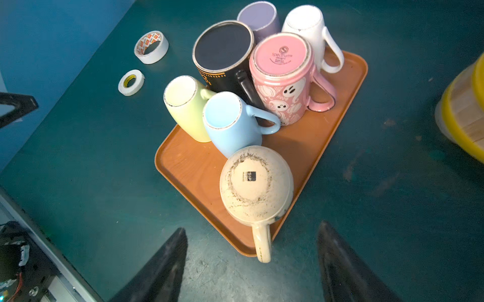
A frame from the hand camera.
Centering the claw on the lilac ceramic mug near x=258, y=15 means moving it 0.02m right and 0.14m up.
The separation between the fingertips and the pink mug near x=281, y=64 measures 0.20m.
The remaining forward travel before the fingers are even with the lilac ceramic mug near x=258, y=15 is 0.30m.
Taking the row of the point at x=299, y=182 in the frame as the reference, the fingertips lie below it.
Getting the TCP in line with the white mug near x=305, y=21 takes 0.09m right and 0.12m up.
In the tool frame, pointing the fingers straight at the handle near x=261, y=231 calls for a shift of 0.02m right and 0.09m down.
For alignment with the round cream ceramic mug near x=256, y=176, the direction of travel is right.
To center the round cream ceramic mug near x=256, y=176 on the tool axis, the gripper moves 0.01m right and 0.04m down.
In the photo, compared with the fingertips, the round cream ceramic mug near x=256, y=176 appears higher.
